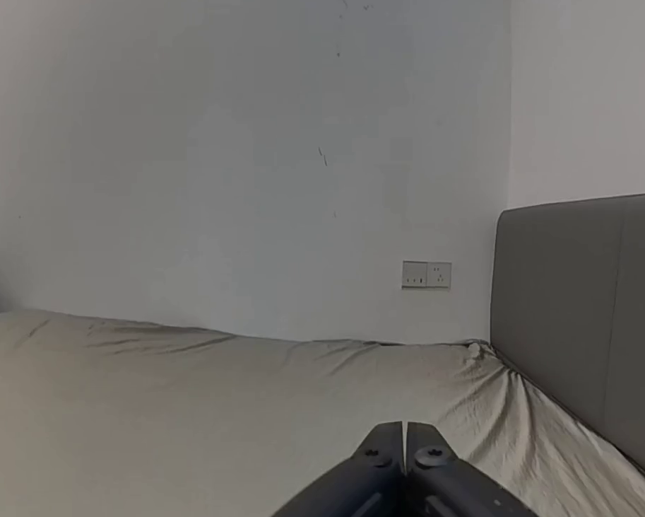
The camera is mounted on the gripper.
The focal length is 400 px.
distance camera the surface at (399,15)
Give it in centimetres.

133.7 cm

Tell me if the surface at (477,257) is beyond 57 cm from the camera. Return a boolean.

true

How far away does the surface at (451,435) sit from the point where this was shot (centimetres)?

73.1 cm

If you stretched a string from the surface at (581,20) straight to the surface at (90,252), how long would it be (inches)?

73.4 in

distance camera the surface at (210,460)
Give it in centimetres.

64.7 cm

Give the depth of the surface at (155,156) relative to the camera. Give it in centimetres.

143.8 cm

